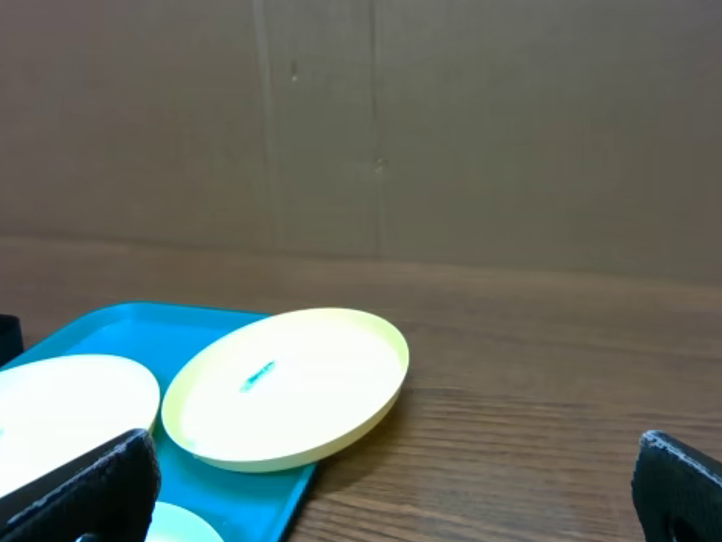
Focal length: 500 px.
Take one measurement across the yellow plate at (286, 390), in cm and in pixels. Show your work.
True size: about 17.8 cm
Opposite edges: (167, 431), (408, 350)
Apparent size = sqrt((408 - 167)^2 + (431 - 350)^2) = 254 px
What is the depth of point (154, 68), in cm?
63.2
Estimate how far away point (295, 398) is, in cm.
38.8
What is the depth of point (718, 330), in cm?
47.8
